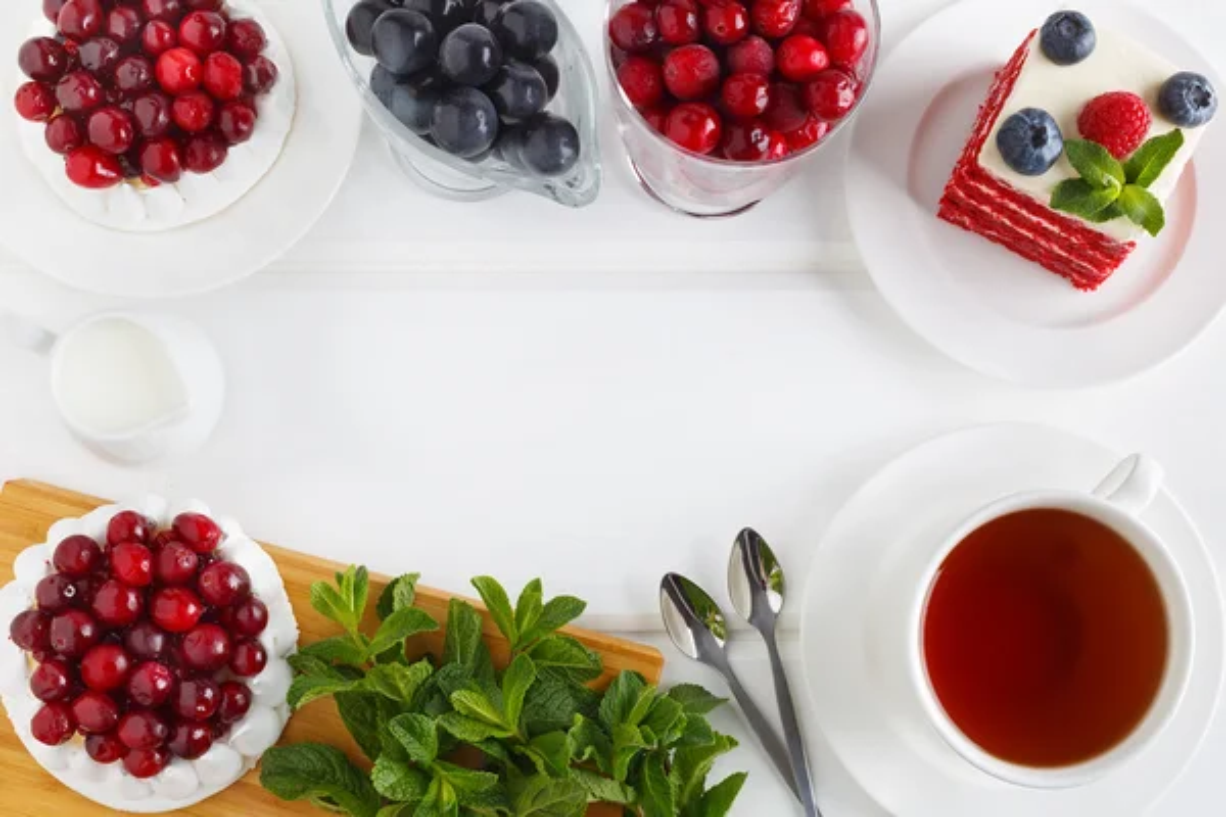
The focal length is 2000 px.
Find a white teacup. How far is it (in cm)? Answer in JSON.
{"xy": [1165, 574], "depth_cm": 61.1}
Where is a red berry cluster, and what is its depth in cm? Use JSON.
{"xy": [142, 642], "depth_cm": 61.5}
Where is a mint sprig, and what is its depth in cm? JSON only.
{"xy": [1116, 182], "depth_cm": 63.1}
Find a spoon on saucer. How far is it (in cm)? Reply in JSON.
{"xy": [710, 650], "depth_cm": 67.4}
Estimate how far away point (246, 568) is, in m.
0.64
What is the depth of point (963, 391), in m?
0.69
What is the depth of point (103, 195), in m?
0.67
